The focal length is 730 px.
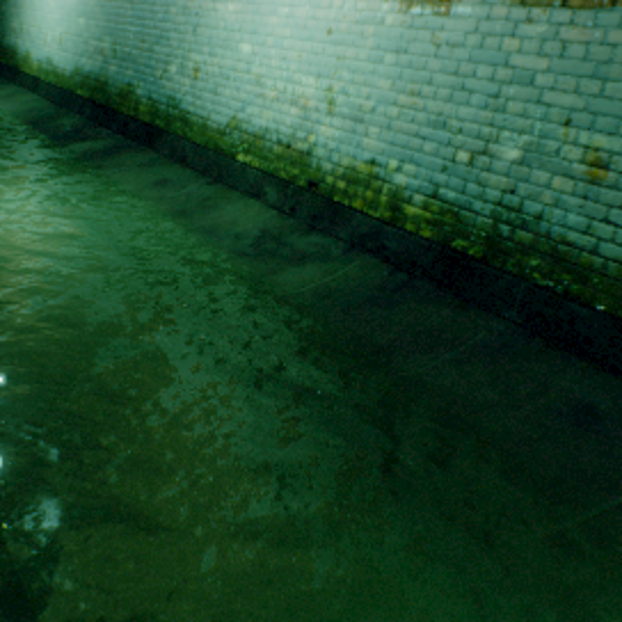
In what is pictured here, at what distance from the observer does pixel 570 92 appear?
4.15 m

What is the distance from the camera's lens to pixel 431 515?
306cm

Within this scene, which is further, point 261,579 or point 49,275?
point 49,275

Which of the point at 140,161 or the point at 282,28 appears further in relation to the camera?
the point at 140,161

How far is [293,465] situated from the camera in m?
3.19

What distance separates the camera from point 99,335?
4.06 metres

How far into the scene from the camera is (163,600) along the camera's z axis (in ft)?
7.40

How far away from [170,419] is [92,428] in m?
0.36

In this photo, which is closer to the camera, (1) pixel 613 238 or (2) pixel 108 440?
(2) pixel 108 440

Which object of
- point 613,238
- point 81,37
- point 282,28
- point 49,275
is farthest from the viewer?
point 81,37

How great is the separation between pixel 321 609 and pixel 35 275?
323 centimetres

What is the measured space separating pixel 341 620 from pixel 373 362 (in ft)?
6.22

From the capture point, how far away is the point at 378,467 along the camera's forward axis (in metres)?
3.33

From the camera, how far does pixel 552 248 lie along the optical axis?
4290 millimetres

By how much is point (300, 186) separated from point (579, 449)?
11.6 ft

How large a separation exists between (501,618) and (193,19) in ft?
23.0

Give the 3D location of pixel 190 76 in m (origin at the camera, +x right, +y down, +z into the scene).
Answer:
(-1.34, -2.60, 7.85)

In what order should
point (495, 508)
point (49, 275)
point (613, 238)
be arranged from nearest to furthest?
1. point (495, 508)
2. point (613, 238)
3. point (49, 275)

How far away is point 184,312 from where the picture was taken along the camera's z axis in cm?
472

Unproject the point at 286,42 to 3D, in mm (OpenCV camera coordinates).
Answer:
(-224, -2418, 6374)

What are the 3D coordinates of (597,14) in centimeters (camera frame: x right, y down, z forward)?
(158, -165, 398)

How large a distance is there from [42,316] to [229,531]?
2067mm

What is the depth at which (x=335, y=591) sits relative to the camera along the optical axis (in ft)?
8.13
